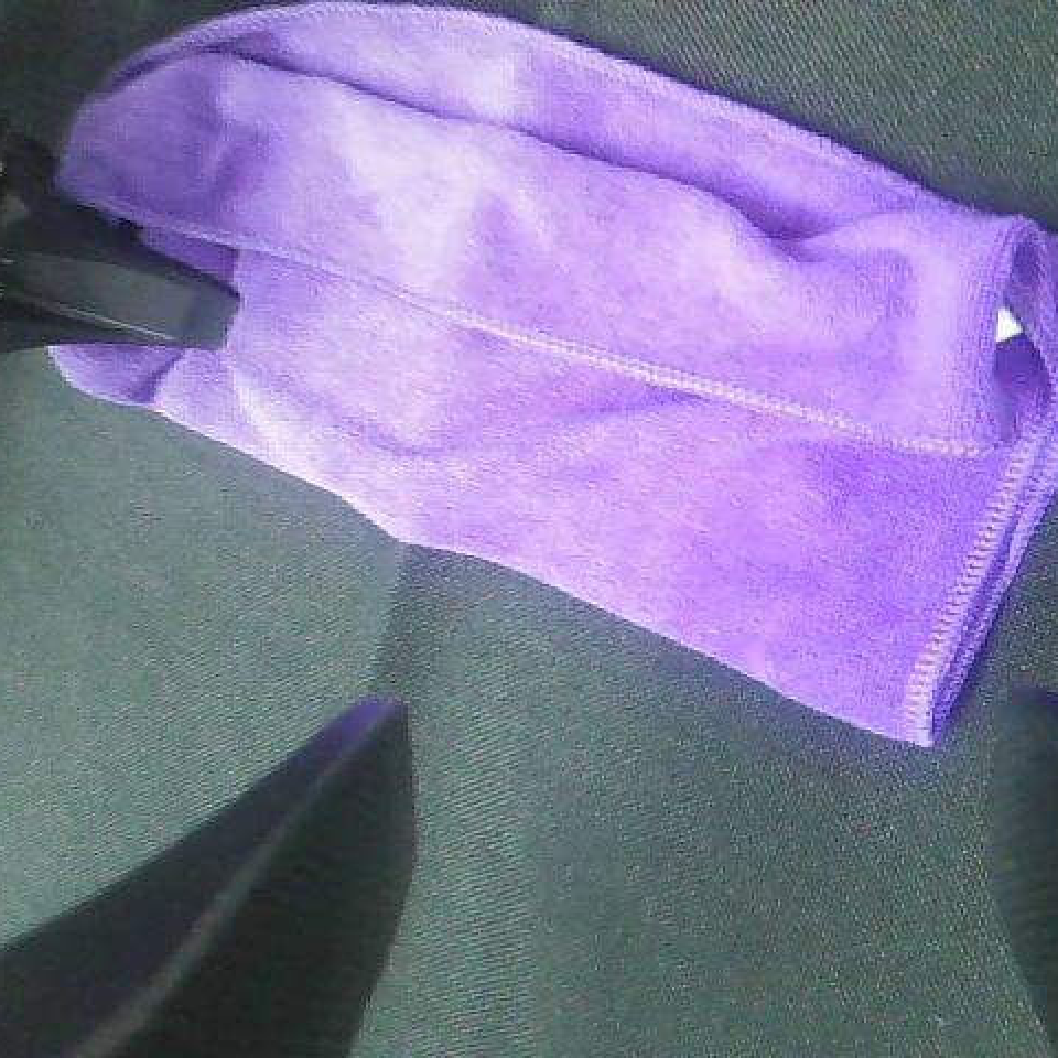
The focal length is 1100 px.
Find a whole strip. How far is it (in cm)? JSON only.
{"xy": [649, 419], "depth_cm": 27.5}
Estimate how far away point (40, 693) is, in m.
0.395
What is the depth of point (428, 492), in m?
0.301
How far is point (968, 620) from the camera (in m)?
0.254
